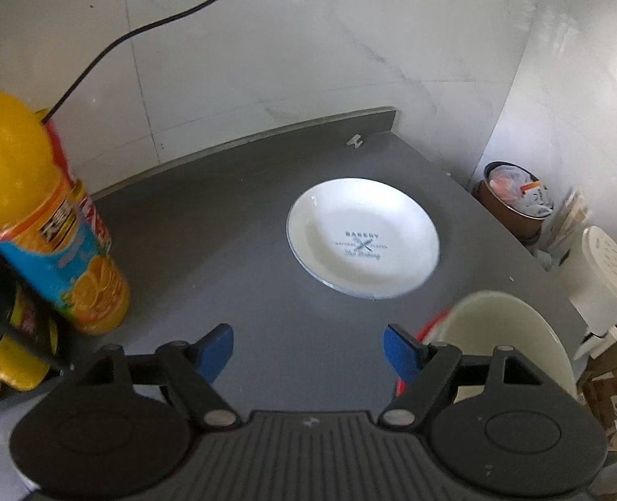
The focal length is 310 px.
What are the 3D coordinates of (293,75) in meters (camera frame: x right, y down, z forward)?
(-0.020, -0.238, 0.366)

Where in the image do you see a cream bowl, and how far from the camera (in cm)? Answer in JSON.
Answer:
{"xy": [514, 327], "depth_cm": 19.5}

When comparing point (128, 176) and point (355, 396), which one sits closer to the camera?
point (355, 396)

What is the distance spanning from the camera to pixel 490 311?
0.192 metres

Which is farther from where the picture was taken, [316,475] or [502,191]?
[502,191]

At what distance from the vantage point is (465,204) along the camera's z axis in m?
0.419

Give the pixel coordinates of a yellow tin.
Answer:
[22,352]

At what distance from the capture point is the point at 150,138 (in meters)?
0.321

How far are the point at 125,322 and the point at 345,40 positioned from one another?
45.4 cm

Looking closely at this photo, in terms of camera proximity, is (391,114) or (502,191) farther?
(502,191)

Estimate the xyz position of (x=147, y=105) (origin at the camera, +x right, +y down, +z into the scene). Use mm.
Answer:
(-186, -168, 289)

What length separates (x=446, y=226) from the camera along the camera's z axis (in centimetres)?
38.5

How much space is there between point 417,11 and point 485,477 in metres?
0.563

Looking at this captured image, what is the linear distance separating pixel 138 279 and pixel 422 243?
0.323m

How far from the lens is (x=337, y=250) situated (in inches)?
13.32

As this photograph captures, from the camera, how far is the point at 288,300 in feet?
0.994

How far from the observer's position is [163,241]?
337 mm

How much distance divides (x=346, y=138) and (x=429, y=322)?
0.327m

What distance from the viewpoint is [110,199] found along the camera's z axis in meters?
0.325
